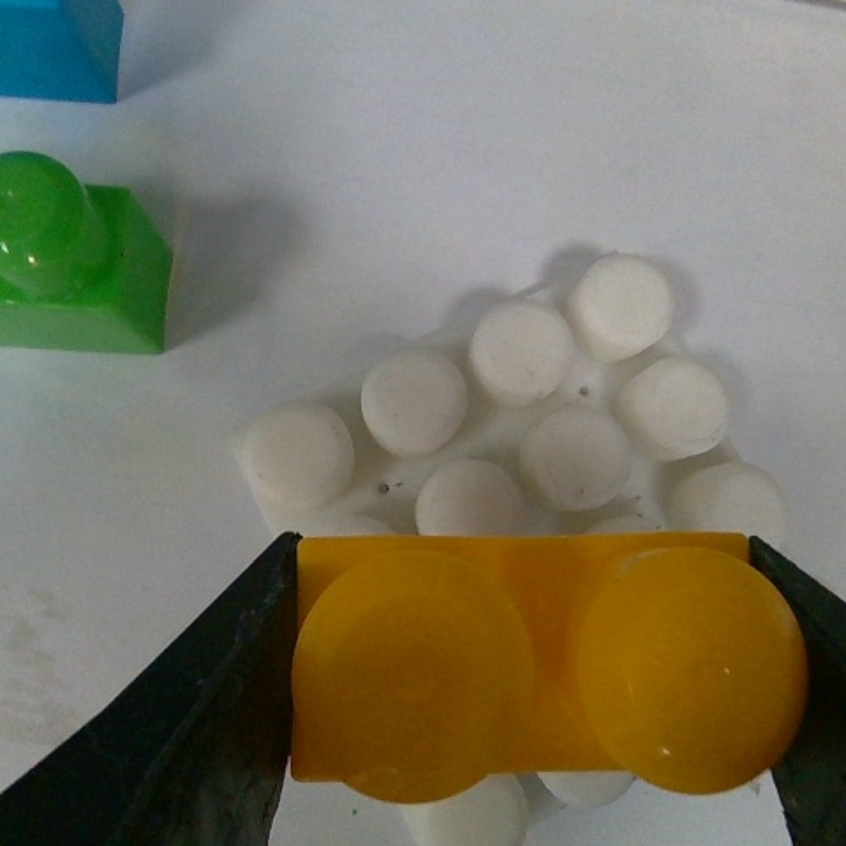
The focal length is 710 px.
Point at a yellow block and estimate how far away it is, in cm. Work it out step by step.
Pixel: (459, 660)
Endpoints: (293, 670), (804, 663)
Apparent size = √((804 - 293)² + (670 - 663)²) = 511 px
True size ≈ 5.7 cm
Depth = focal length · true size / apparent size = 710 · 5.7 / 511 = 7.9 cm
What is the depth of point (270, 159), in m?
0.212
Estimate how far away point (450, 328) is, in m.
0.210
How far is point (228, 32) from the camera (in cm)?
22.0
